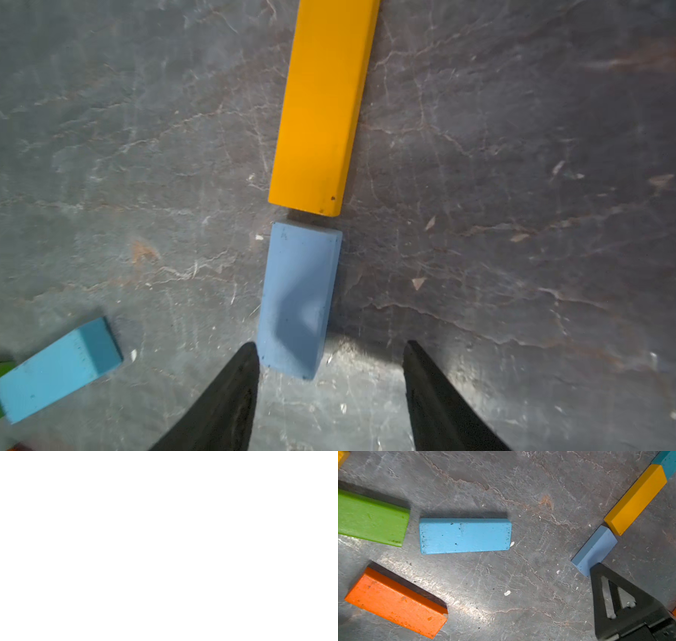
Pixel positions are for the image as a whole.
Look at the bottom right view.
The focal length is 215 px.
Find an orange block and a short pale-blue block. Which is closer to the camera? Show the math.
Orange block: pixel (396, 606), depth ≈ 20.2 cm
Short pale-blue block: pixel (593, 549), depth ≈ 27.2 cm
Depths: 20.2 < 27.2
Closer to the camera: orange block
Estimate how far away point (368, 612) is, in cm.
20.9
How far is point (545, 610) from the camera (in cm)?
29.7
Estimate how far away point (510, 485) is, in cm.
21.9
